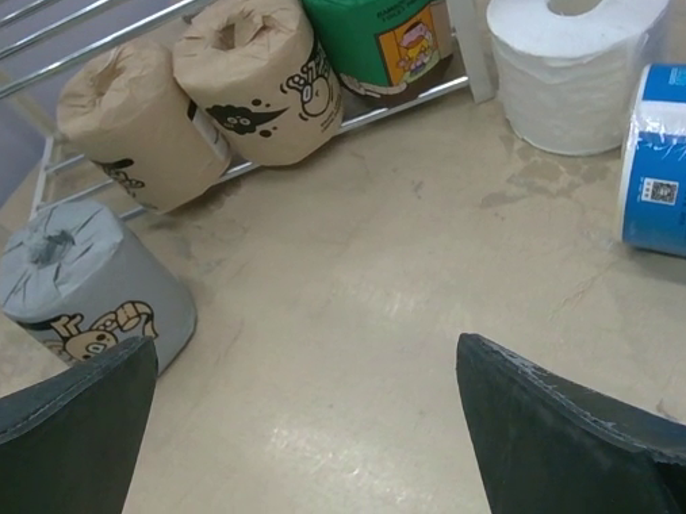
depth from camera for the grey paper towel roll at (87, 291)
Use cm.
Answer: 38.4
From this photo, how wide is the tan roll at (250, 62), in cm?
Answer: 10.1
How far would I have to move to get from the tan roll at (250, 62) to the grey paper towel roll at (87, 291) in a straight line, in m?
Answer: 0.193
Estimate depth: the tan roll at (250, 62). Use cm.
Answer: 42.3
